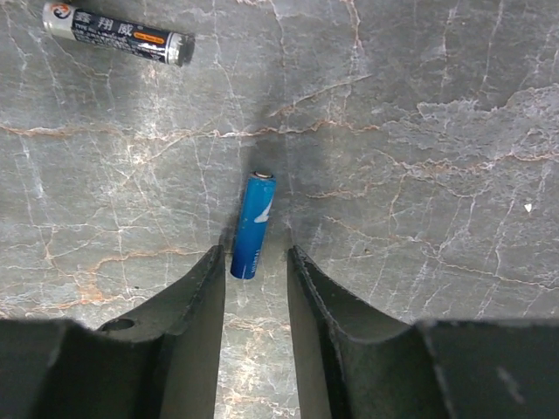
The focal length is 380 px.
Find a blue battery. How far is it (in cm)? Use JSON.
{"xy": [260, 183], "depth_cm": 13.5}
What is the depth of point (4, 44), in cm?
12.3
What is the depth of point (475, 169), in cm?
13.8
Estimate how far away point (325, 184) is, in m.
0.141
